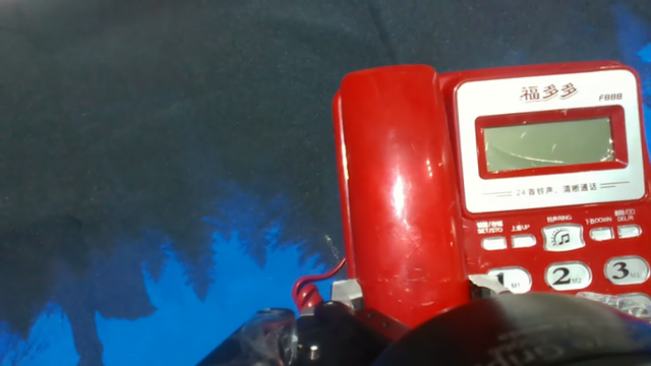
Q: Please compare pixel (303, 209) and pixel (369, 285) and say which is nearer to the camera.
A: Pixel (369, 285), by the look of it.
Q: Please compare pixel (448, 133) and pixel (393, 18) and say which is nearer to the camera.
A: Pixel (448, 133), by the look of it.
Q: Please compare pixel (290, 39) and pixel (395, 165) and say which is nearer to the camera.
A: Pixel (395, 165), by the look of it.
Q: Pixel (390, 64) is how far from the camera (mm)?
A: The camera is 312 millimeters from pixel (390, 64).
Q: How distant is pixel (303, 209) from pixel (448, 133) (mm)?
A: Around 102 millimeters, point to point.
